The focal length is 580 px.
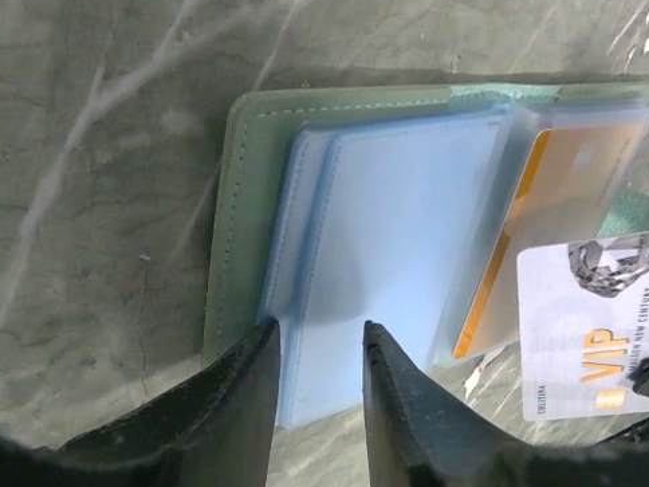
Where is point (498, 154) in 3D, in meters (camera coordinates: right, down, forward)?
(0.047, -0.024, 0.155)

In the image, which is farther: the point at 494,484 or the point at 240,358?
the point at 240,358

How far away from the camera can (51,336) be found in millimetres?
123

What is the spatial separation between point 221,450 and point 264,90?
2.83 inches

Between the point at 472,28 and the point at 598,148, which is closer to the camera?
the point at 472,28

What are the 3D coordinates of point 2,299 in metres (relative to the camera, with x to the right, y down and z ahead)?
(-0.062, 0.011, 0.113)

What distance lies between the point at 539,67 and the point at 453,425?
0.392 feet

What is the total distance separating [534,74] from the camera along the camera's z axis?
0.536 ft

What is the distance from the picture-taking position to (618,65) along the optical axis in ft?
0.599

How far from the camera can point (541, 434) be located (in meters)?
0.328

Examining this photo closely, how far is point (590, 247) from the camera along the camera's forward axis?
0.139 m

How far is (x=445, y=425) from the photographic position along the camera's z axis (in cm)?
8.0

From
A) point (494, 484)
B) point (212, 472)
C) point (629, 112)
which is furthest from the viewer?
point (629, 112)

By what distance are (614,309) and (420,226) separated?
0.058 m

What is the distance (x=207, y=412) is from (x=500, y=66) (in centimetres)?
11.8

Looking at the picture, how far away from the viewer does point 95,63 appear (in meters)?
0.101

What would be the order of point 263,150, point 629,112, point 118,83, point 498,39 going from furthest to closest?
point 629,112, point 498,39, point 263,150, point 118,83

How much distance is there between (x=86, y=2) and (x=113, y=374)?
0.083 meters

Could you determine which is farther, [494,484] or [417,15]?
[417,15]

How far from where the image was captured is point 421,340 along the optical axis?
0.182m

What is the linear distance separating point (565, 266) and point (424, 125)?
1.99 inches

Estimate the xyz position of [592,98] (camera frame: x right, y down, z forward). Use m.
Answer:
(0.081, -0.044, 0.174)

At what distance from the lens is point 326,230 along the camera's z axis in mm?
136
